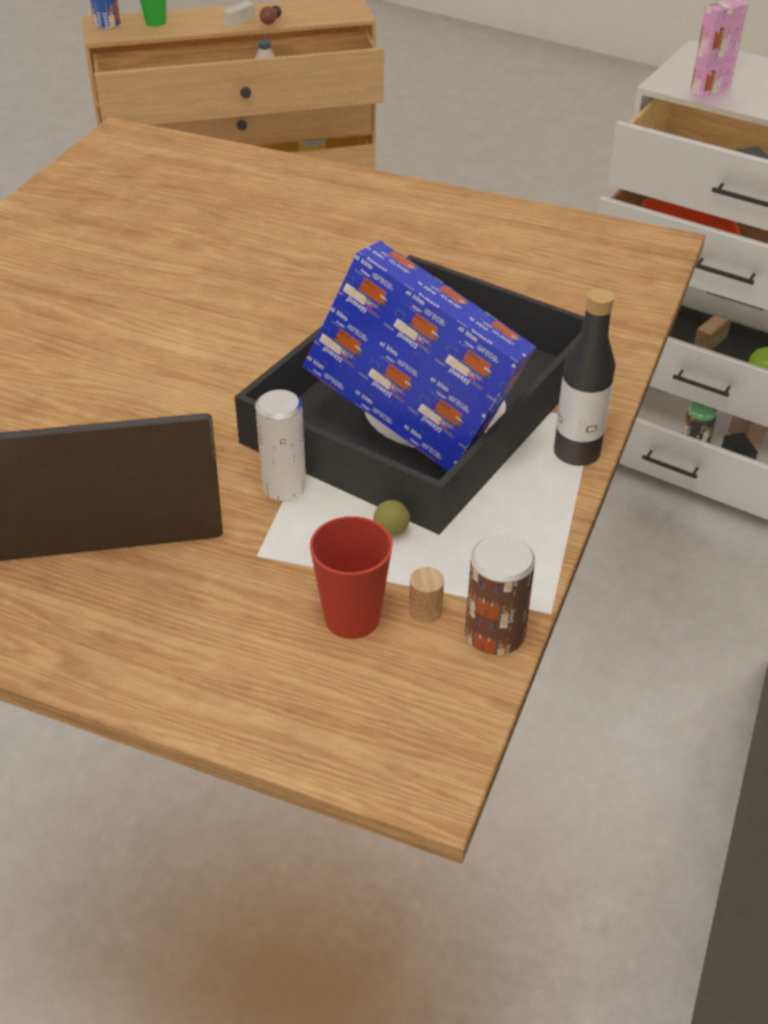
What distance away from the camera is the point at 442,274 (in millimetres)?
1702

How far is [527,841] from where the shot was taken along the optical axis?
216.2cm

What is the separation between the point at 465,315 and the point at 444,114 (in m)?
3.16

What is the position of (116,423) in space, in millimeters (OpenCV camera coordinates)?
(-273, -90, 1231)

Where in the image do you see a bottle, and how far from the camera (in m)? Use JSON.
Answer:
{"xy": [586, 386], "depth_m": 1.422}

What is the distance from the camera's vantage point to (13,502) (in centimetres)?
129.8

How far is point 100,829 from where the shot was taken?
2.17 metres

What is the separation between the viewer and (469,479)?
1.43 m

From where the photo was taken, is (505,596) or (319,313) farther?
(319,313)

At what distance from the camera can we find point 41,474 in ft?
4.16

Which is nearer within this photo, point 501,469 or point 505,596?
point 505,596

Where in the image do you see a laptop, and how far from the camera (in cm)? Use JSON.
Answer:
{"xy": [108, 486], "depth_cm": 130.1}

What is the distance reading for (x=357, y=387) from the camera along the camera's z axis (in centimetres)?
145.7

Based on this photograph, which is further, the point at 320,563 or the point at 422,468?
the point at 422,468

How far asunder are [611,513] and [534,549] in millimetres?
1436

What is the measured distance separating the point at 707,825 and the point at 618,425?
0.96 meters

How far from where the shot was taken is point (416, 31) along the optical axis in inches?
190.79

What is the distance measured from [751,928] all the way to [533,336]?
0.81 metres

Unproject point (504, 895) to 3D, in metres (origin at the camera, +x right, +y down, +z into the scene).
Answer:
(0.208, 0.663, 2.085)
